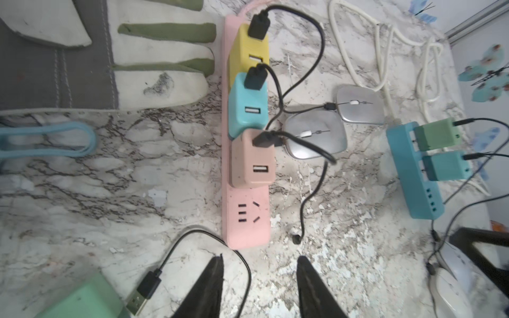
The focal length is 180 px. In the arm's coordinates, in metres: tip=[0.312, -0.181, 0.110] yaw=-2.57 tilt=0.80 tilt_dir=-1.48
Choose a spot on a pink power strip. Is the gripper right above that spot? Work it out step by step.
Pink power strip: pixel (245, 217)
Spot straight below the gripper: (216, 236)
Offset right in the picture ≈ 0.022 m
Offset up in the picture ≈ 0.017 m
Picture right, in the arm's axes = (cos(yaw), sin(yaw)) = (cos(-2.57), sin(-2.57)) = (-0.841, -0.541)
Picture up, in the arm's axes = (-sin(yaw), cos(yaw)) = (0.541, -0.841)
Move = offset right × picture right + offset up × picture up = 0.022 × (-0.841, -0.541) + 0.017 × (0.541, -0.841) = (-0.009, -0.026) m
Target = tip + move = (0.312, -0.181) + (-0.009, -0.026) = (0.303, -0.207) m
Length of the move = √((-0.009)² + (-0.026)²) = 0.028 m
Lined up (within 0.02 m)? 0.028 ≥ 0.02, so no
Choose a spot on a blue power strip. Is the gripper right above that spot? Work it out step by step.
Blue power strip: pixel (412, 170)
Spot straight below the gripper: (216, 236)
Offset right in the picture ≈ 0.327 m
Offset up in the picture ≈ 0.082 m
Picture right, in the arm's axes = (cos(yaw), sin(yaw)) = (cos(-2.57), sin(-2.57)) = (-0.841, -0.541)
Picture up, in the arm's axes = (-sin(yaw), cos(yaw)) = (0.541, -0.841)
Move = offset right × picture right + offset up × picture up = 0.327 × (-0.841, -0.541) + 0.082 × (0.541, -0.841) = (-0.231, -0.246) m
Target = tip + move = (0.312, -0.181) + (-0.231, -0.246) = (0.081, -0.427) m
Length of the move = √((-0.231)² + (-0.246)²) = 0.337 m
Lined up (within 0.02 m)? 0.337 ≥ 0.02, so no
